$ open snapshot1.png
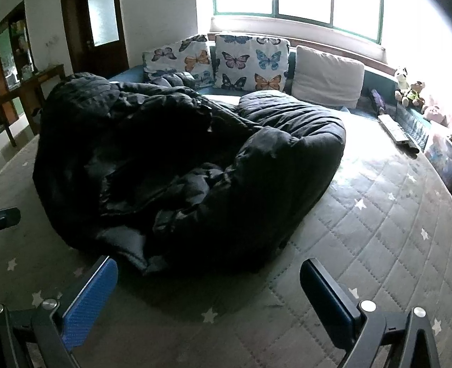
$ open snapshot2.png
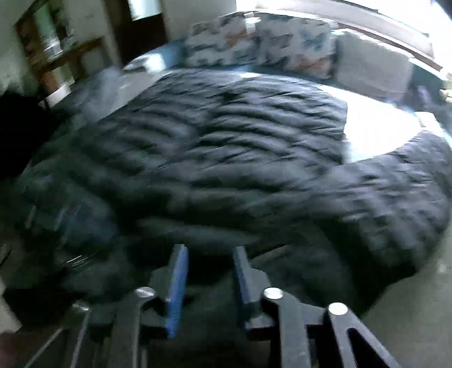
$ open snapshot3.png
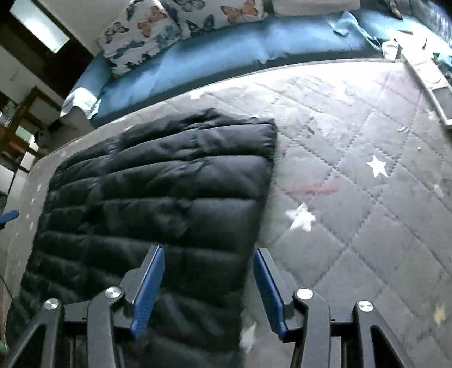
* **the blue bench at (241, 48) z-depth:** 86.2 cm
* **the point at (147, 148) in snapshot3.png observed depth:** 21.5 cm
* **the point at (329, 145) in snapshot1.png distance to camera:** 12.0 cm
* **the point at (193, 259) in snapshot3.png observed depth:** 14.6 cm
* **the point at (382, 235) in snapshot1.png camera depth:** 21.2 cm
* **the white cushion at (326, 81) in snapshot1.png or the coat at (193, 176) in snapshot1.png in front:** the coat
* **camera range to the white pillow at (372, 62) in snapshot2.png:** 107.7 cm
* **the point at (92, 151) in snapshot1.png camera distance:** 20.1 cm
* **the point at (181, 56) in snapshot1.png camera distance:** 154.3 cm
